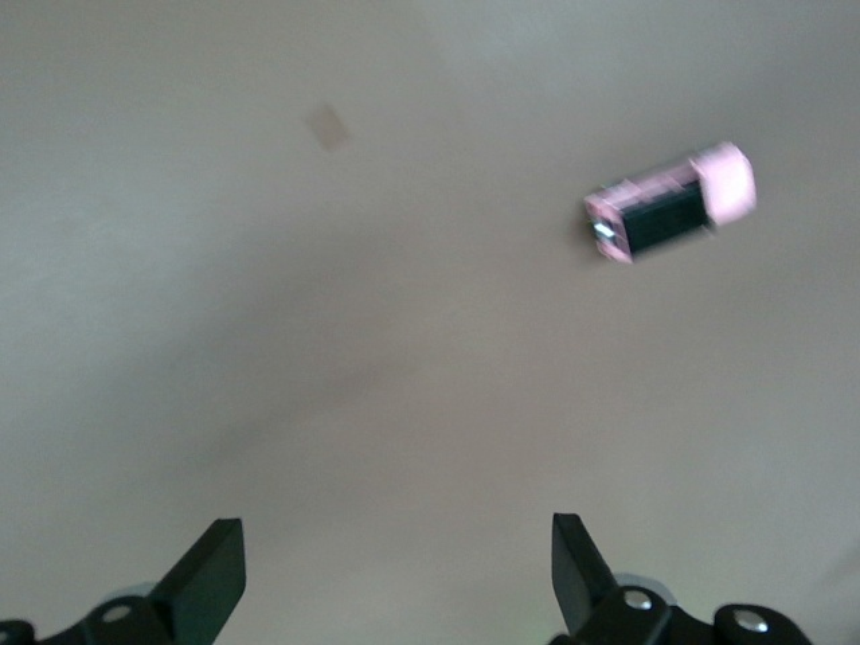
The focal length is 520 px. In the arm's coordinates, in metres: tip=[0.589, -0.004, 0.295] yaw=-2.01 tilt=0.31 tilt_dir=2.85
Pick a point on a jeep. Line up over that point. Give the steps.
Jeep: pixel (669, 203)
Where the gripper would land: (404, 266)
Offset right in the image ≈ 0.204 m
Offset up in the image ≈ 0.055 m
Image right, in the arm's axes = (cos(yaw), sin(yaw)) = (cos(-2.01), sin(-2.01)) = (-0.425, -0.905)
Image up, in the arm's axes = (-sin(yaw), cos(yaw)) = (0.905, -0.425)
Move = offset right × image right + offset up × image up = 0.204 × (-0.425, -0.905) + 0.055 × (0.905, -0.425) = (-0.037, -0.208) m
Target = tip + move = (0.589, -0.004) + (-0.037, -0.208) = (0.552, -0.212) m
Distance to move = √((-0.037)² + (-0.208)²) = 0.211 m
Lined up before the move (within 0.02 m)? 0.211 ≥ 0.02, so no
